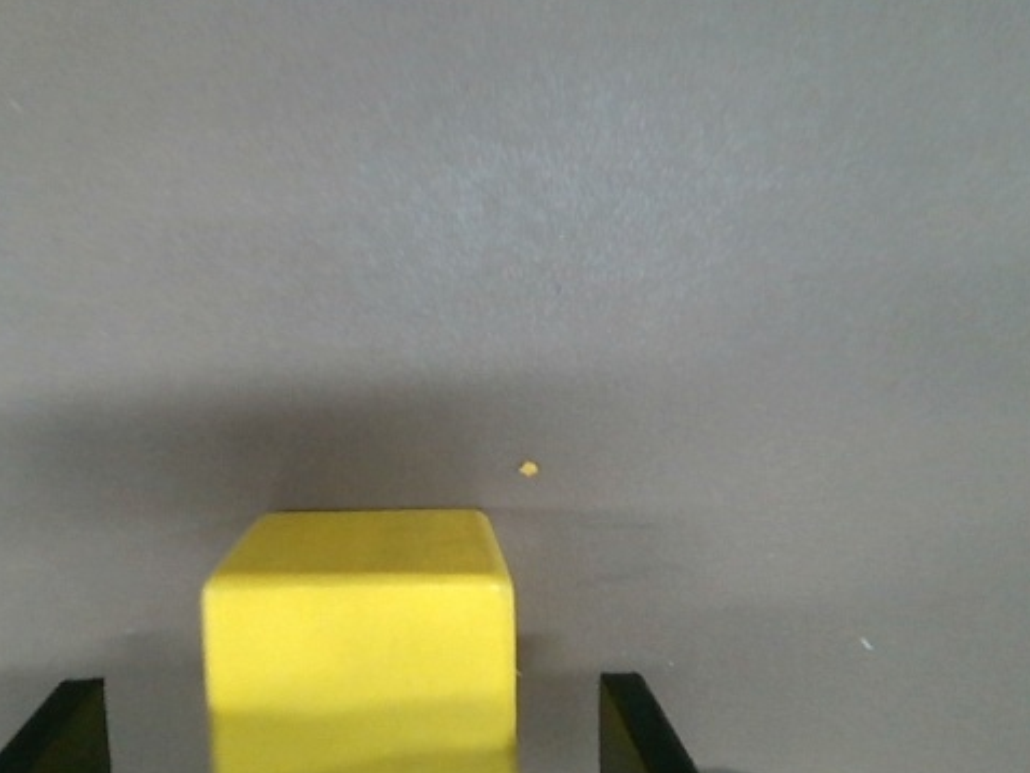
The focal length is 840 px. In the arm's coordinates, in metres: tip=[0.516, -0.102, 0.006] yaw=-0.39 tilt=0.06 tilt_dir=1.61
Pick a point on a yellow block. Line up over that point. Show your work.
Yellow block: pixel (357, 627)
Where the gripper would land: (354, 691)
Error right in the image ≈ 0.004 m
Error up in the image ≈ 0.024 m
Image right, in the arm's axes = (cos(yaw), sin(yaw)) = (cos(-0.39), sin(-0.39)) = (0.925, -0.380)
Image up, in the arm's axes = (-sin(yaw), cos(yaw)) = (0.380, 0.925)
Move = error right × image right + error up × image up = 0.004 × (0.925, -0.380) + 0.024 × (0.380, 0.925) = (0.013, 0.021) m
New position = tip + move = (0.516, -0.102) + (0.013, 0.021) = (0.529, -0.081) m
Distance to move = √(0.013² + 0.021²) = 0.025 m
Lined up already (within 0.02 m)? 0.025 ≥ 0.02, so no
